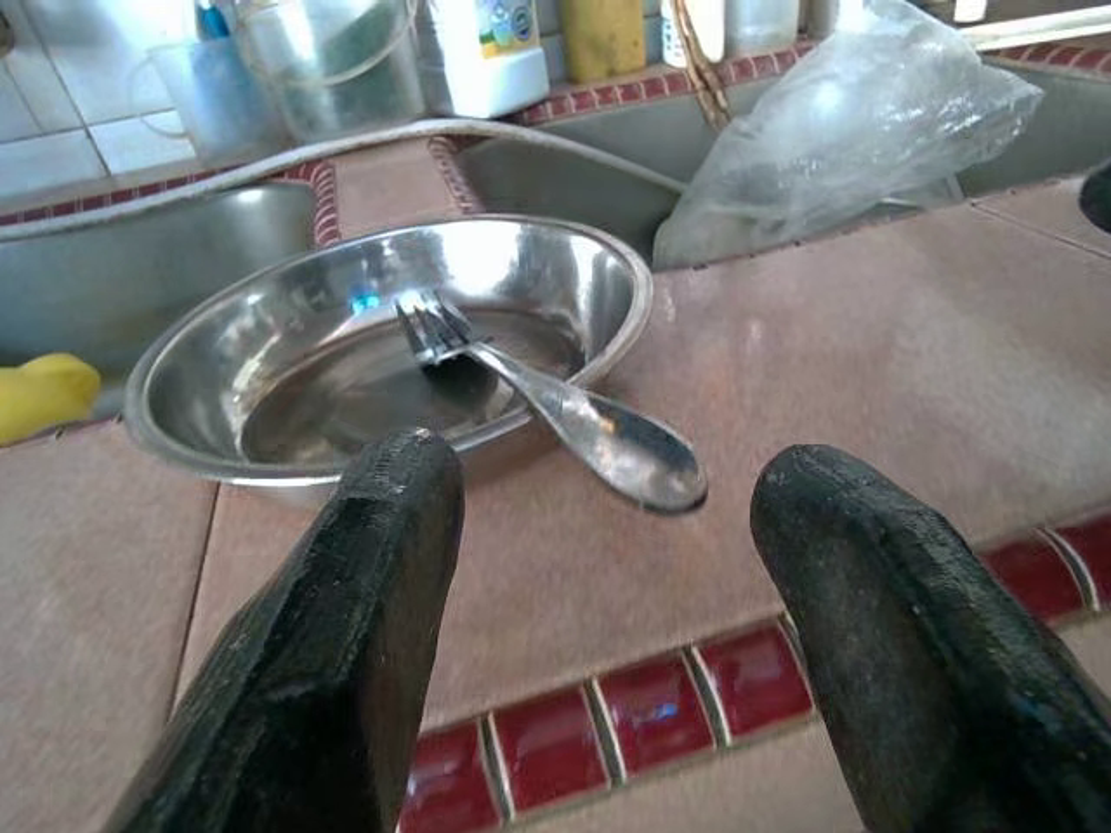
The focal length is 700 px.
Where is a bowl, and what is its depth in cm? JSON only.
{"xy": [290, 368], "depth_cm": 23.9}
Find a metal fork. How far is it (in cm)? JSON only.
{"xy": [631, 450], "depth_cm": 11.9}
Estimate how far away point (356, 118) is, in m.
0.474
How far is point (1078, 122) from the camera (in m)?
0.452
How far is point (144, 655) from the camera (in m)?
0.149
